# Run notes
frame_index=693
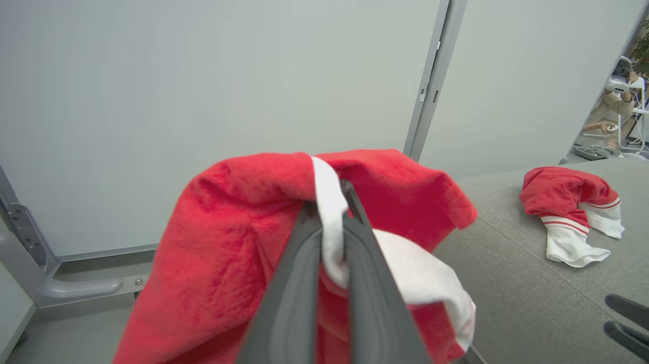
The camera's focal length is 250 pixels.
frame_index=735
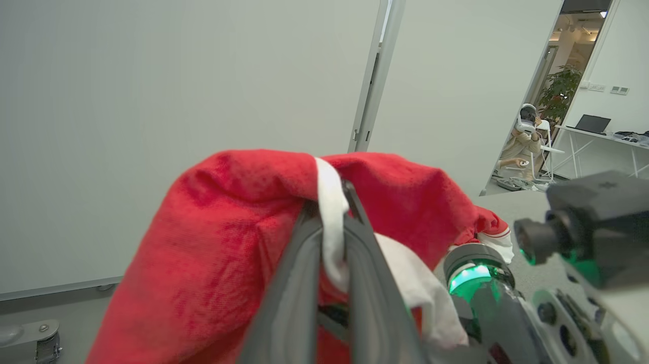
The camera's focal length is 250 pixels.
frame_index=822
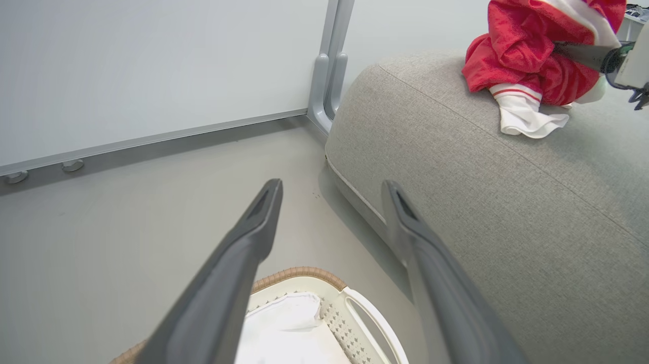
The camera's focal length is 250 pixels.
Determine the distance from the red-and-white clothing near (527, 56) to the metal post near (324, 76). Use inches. 18.6 inches.
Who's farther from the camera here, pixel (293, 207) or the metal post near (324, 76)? The metal post near (324, 76).
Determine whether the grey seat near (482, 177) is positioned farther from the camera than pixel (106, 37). No.
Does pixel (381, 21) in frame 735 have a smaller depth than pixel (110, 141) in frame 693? No.
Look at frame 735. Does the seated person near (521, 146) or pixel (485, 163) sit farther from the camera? The seated person near (521, 146).
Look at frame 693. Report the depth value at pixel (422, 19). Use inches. 23.6 inches.
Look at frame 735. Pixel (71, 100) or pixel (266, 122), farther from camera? Pixel (266, 122).
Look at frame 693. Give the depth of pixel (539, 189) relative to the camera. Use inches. 16.1 inches.
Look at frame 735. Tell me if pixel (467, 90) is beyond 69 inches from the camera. No.
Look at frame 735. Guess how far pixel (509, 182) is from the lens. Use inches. 88.8 inches.
